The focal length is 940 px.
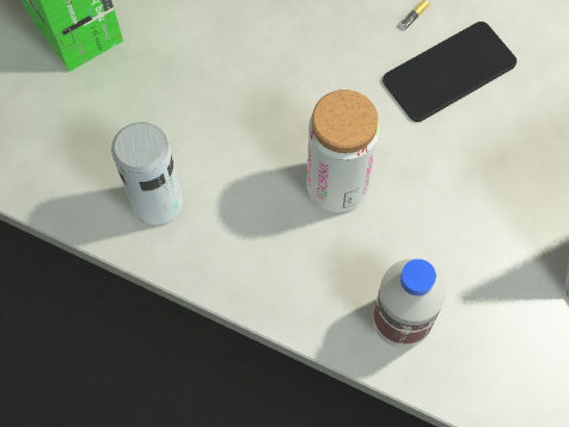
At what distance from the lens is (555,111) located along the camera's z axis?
3.385 feet

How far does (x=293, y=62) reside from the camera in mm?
1058

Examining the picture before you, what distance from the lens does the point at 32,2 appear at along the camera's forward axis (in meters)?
0.993

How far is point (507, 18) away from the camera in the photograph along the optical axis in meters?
1.080

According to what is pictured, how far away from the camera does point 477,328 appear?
93.6 cm

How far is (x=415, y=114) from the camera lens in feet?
3.353

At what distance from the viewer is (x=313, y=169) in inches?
36.15

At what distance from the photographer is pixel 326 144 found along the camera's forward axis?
85.4 cm

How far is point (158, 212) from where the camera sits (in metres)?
0.948
